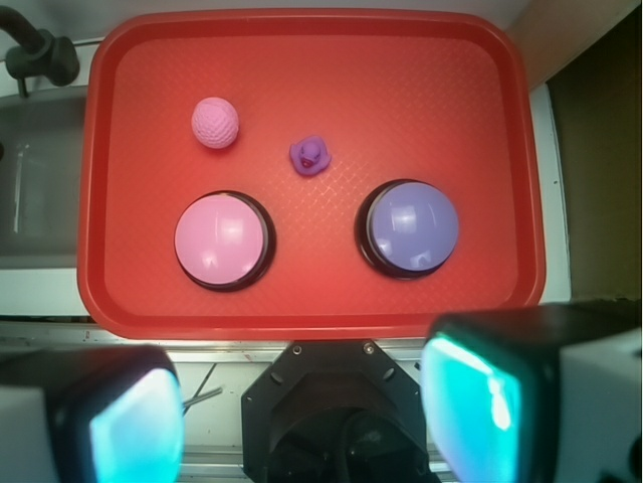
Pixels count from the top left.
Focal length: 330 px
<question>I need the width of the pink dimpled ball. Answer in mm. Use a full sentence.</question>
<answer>A gripper closing on the pink dimpled ball needs an opening of about 38 millimeters.</answer>
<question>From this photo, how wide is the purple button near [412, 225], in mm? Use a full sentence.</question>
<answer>A grasp on the purple button near [412, 225] requires a jaw opening of about 73 millimeters.</answer>
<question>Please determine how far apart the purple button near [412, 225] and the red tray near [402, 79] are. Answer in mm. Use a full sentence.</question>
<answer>As the crow flies, the purple button near [412, 225] to the red tray is 147 millimeters.</answer>
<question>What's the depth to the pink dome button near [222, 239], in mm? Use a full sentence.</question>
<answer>From the lens, the pink dome button near [222, 239] is about 252 millimeters away.</answer>
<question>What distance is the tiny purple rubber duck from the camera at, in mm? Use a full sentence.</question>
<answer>Looking through the camera, the tiny purple rubber duck is about 269 millimeters away.</answer>
